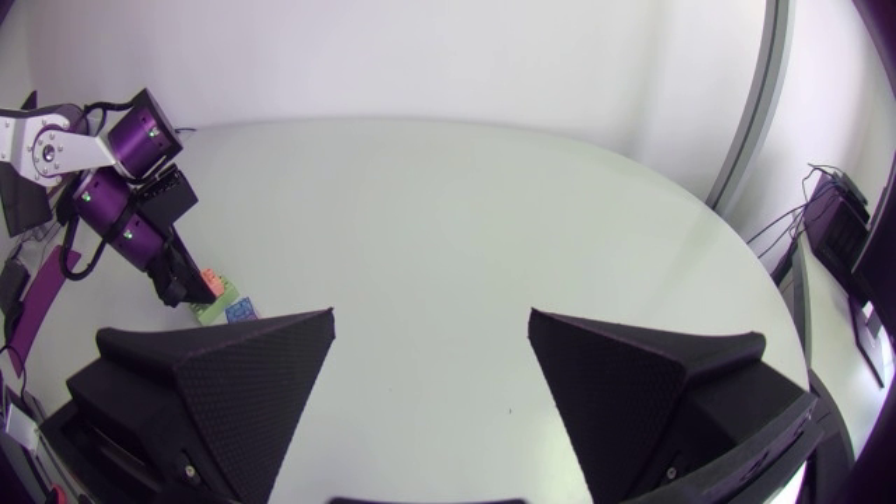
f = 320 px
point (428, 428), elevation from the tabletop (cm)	0.0
